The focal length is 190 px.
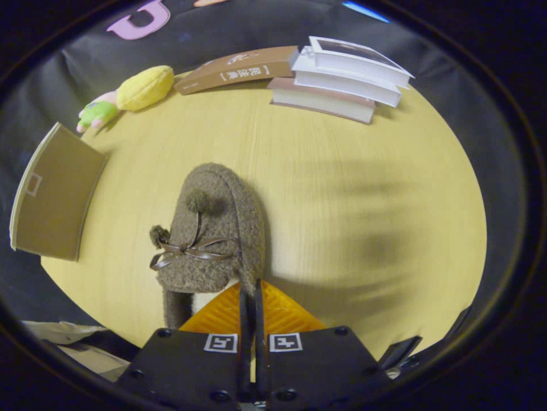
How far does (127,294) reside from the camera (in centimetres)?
18.5

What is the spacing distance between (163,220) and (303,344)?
0.769ft

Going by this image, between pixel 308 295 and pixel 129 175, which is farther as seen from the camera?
pixel 129 175

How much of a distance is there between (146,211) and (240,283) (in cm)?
20.0

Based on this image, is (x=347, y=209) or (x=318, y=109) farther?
(x=318, y=109)

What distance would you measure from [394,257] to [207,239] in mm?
200

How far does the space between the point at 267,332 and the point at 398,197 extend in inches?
8.56

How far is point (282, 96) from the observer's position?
249 millimetres

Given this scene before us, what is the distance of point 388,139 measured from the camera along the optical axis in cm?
21.8

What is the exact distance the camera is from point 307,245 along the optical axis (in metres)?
0.192

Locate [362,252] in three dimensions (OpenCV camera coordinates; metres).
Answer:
(0.098, 0.056, 0.183)

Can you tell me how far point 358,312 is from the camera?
0.518 feet

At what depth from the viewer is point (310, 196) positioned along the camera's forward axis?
0.690 ft

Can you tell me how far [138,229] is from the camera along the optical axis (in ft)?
0.725

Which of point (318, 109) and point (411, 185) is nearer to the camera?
point (411, 185)

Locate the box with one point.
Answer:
(49, 197)

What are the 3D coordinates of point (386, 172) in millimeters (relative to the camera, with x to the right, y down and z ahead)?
(147, -49, 206)

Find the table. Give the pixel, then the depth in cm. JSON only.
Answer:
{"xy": [341, 200], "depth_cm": 20.5}

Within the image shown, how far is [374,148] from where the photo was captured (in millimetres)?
217
